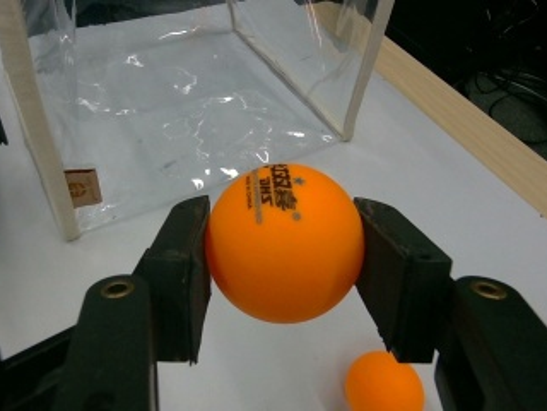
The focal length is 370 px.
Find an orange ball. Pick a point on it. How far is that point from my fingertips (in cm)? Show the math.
Where the fingertips would meet: at (280, 226), depth ~ 11.2 cm
Orange ball: at (383, 386), depth ~ 18.6 cm
Ahead = object depth - fingertip depth = 18.6 - 11.2 = 7.4 cm
Right of the fingertips ~ 5.8 cm
Down from the fingertips ~ 8.5 cm
Distance = sqrt(ahead**2 + right**2 + down**2) = sqrt(7.4**2 + 5.8**2 + 8.5**2) = 12.7 cm
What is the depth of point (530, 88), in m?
1.562
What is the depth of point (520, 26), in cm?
155.2
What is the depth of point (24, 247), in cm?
24.8
